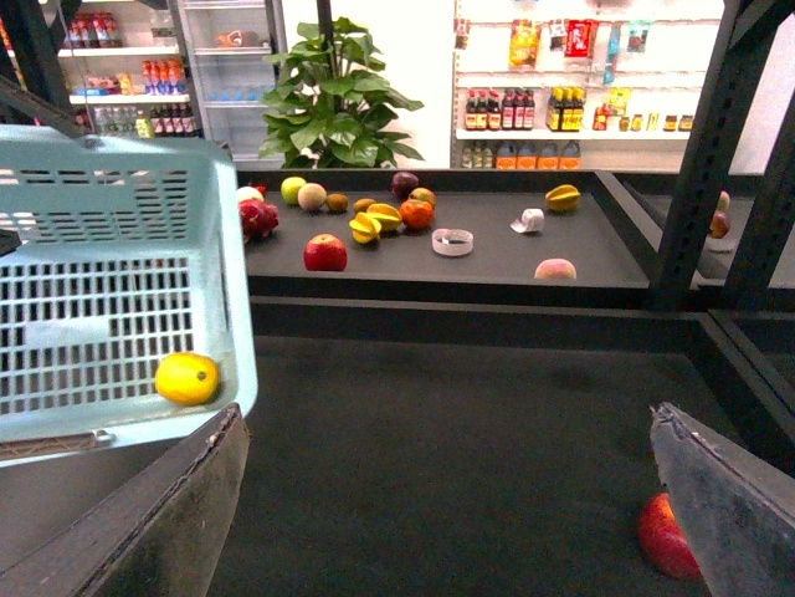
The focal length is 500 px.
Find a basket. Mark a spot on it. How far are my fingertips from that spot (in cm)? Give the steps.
Where the fingertips would meet: at (437, 415), depth ≈ 10.0 cm
Basket: at (112, 285), depth ≈ 58.4 cm
Forward = object depth − fingertip depth = 58.4 − 10.0 = 48.4 cm
Right of the fingertips ≈ -34.8 cm
Down from the fingertips ≈ -4.5 cm
Straight-line distance = √(forward² + right² + down²) = √(48.4² + (-34.8)² + (-4.5)²) = 59.8 cm
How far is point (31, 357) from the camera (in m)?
0.54
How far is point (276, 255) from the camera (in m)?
1.16
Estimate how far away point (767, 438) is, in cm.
61.2
